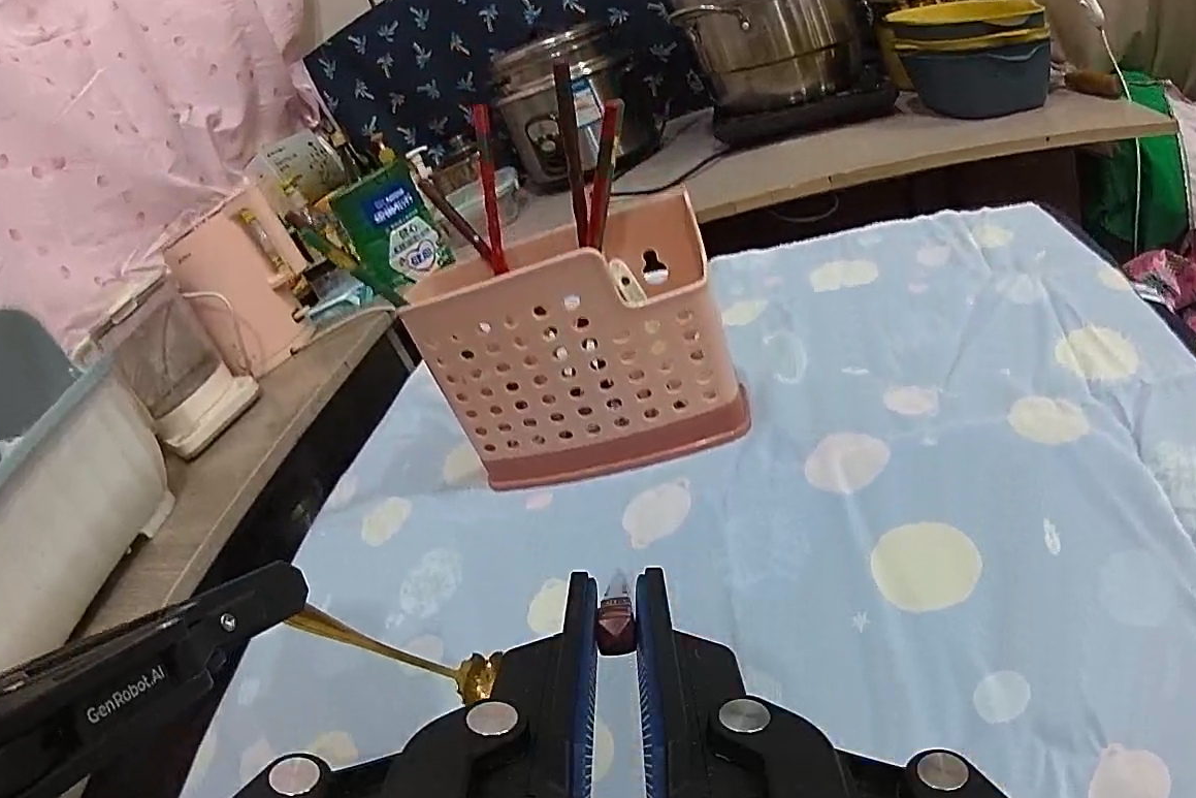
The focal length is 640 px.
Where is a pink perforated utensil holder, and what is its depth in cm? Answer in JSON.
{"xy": [564, 381], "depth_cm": 38.0}
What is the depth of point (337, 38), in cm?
111.6
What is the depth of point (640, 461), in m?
0.405
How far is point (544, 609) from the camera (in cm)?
34.0
